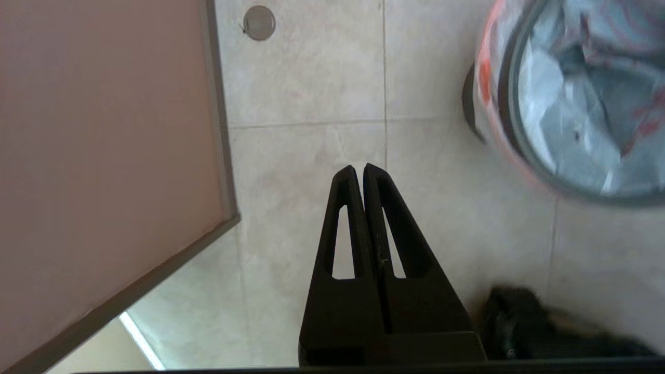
farther one between the bin @ x=512, y=103 and the spot at pixel x=493, y=177 = The spot at pixel x=493, y=177
depth margin the spot at pixel x=137, y=338 over the spot at pixel x=420, y=191 = 142 mm
estimated depth of the spot at pixel x=613, y=159 = 327 mm
additional distance the spot at pixel x=94, y=72 beyond the spot at pixel x=34, y=196 = 68 mm
